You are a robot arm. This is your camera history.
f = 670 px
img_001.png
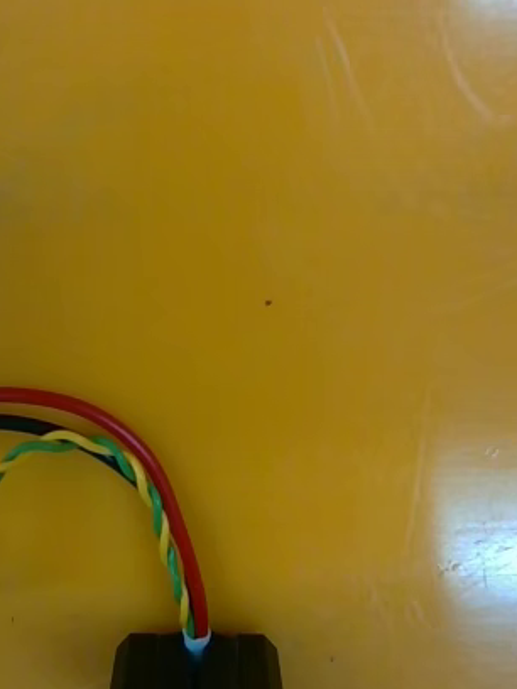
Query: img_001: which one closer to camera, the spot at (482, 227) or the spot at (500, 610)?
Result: spot at (482, 227)
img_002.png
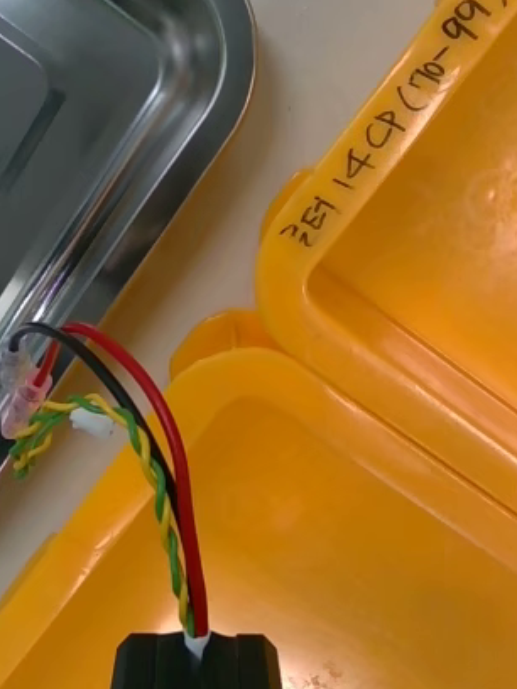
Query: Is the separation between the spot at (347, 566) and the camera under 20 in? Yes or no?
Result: yes
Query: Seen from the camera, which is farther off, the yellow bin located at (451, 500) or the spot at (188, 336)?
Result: spot at (188, 336)
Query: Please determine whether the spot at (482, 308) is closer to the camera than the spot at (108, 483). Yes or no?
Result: no
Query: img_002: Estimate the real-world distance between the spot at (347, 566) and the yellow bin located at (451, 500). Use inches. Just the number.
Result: 3.9
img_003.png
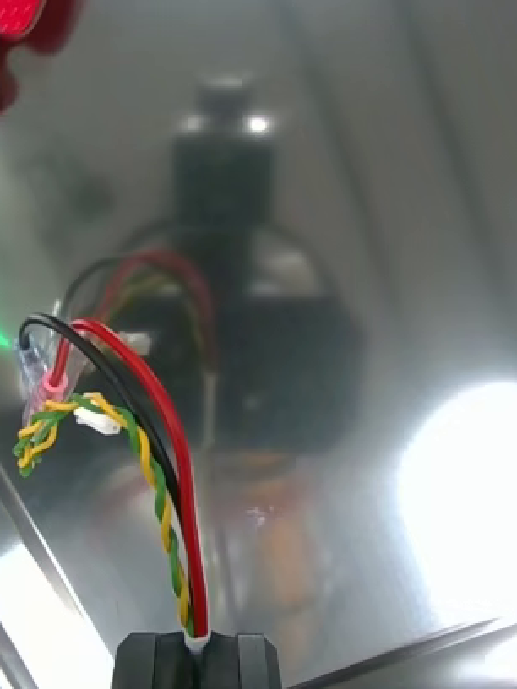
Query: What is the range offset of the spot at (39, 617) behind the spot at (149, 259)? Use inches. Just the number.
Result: 0.9
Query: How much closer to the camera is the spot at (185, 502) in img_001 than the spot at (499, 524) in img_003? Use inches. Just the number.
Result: 2.7
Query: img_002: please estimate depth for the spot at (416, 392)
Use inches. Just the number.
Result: 7.6
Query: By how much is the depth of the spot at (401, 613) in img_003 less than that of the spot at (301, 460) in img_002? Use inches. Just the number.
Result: 4.0
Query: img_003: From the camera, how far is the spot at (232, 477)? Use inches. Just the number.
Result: 6.2
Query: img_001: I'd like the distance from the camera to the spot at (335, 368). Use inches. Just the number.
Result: 3.6
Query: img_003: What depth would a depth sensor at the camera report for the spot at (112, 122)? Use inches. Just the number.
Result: 5.3
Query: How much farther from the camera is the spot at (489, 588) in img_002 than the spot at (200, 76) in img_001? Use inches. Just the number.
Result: 8.7
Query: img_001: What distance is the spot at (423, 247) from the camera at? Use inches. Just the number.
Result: 3.4
